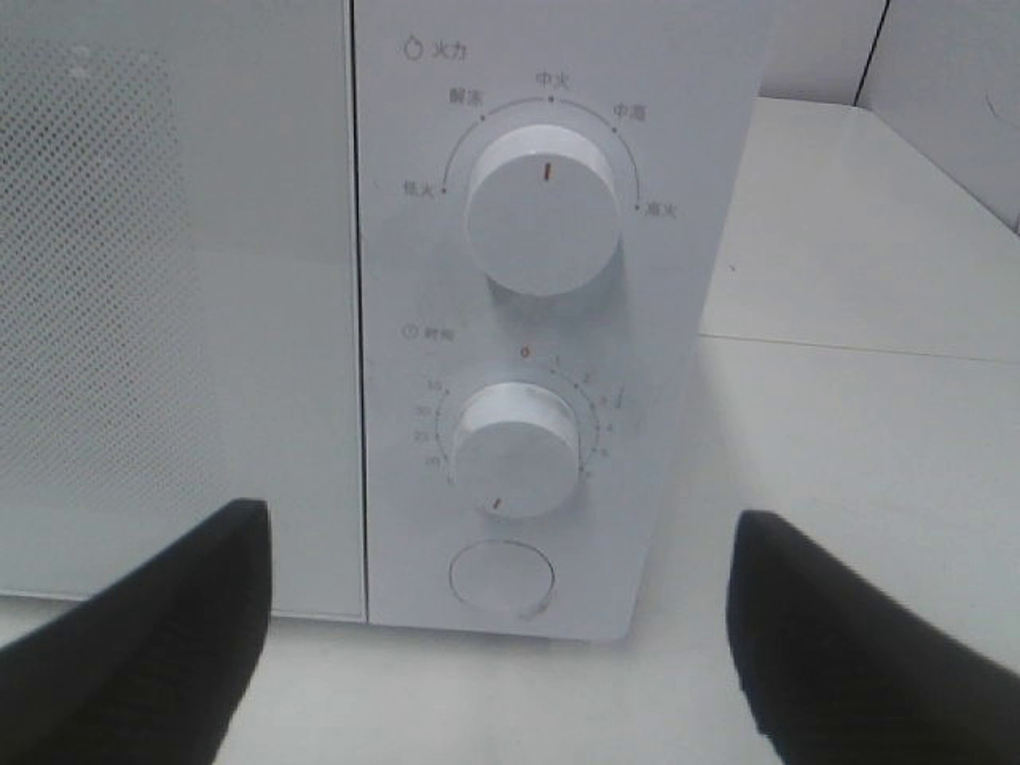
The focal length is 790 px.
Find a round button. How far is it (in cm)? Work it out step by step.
Pixel: (544, 207)
Opposite edges: (542, 125), (542, 295)
Size in the image = 295 - 125 = 170 px
Actual size ≈ 4.0 cm
Distance from the camera = focal length × actual size / size in the image = 790 × 4.0 / 170 = 18.6 cm
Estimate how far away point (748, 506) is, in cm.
37.6
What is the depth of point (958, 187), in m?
0.776
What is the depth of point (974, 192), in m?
0.752
